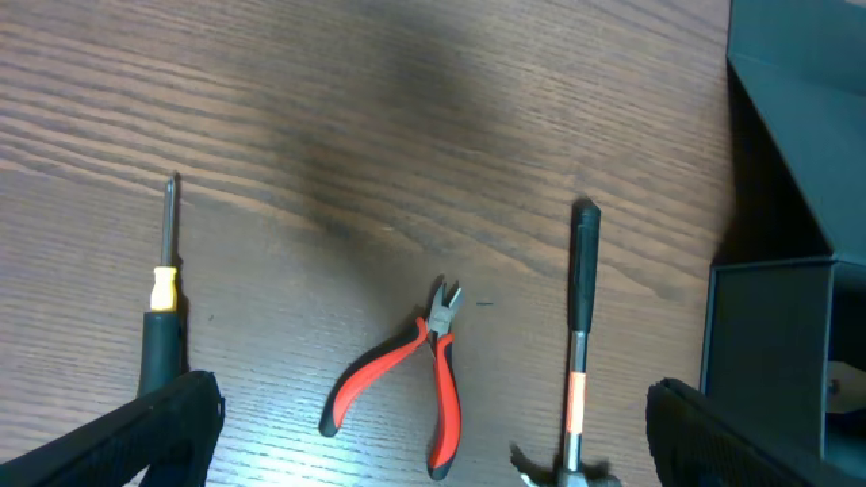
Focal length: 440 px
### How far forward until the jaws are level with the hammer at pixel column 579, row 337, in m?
0.149

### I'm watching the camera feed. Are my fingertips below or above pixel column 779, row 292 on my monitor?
below

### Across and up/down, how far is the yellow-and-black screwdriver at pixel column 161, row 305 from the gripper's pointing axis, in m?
left 0.143 / down 0.057

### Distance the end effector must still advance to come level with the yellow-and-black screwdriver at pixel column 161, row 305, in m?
0.120

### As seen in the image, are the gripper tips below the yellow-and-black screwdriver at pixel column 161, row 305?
yes

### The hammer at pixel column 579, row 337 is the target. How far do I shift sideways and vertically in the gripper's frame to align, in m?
right 0.090 / down 0.100

